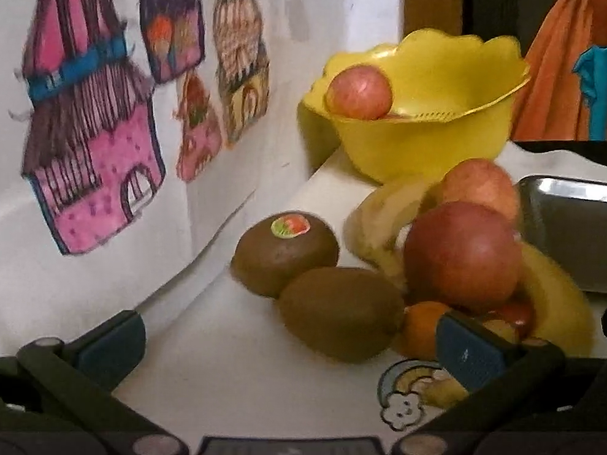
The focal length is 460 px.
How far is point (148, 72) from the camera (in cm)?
20.5
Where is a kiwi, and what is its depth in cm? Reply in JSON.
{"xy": [346, 312], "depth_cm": 21.4}
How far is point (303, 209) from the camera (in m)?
0.384
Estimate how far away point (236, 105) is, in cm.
29.2
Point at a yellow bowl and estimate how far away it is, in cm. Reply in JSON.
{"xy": [455, 88], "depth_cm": 47.6}
